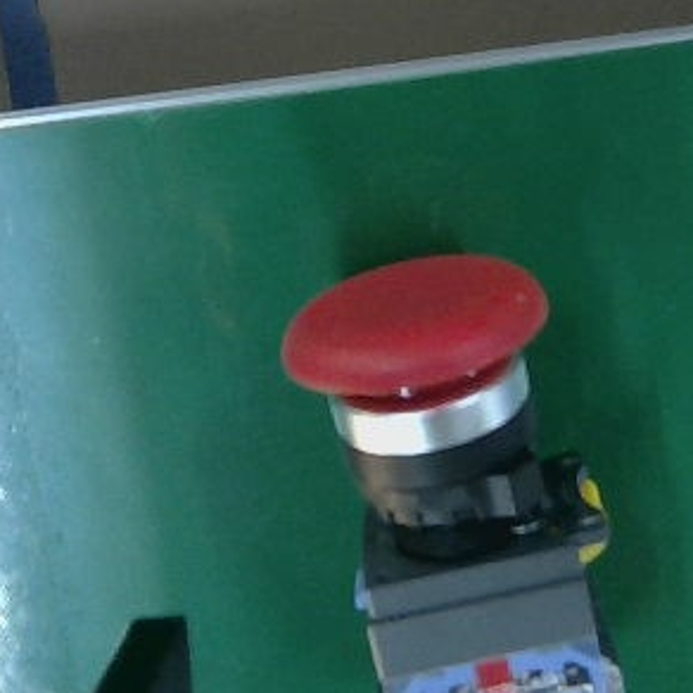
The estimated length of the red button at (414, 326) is 3.9cm.
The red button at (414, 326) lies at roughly 15.7cm from the camera.
